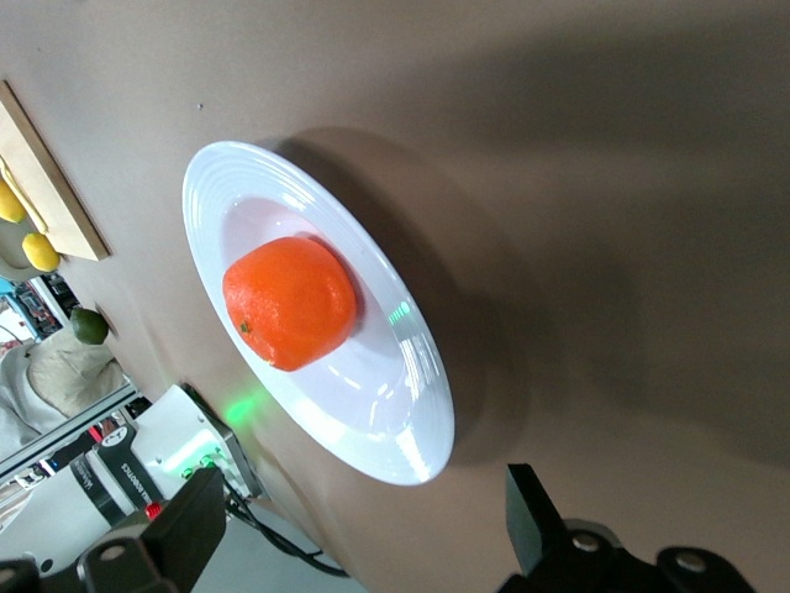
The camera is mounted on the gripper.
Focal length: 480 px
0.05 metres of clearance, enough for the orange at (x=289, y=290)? no
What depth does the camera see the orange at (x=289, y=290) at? 23.6 centimetres
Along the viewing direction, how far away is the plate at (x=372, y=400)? 29.1 centimetres
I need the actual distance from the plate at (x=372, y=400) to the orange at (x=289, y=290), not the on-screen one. 9.4 centimetres
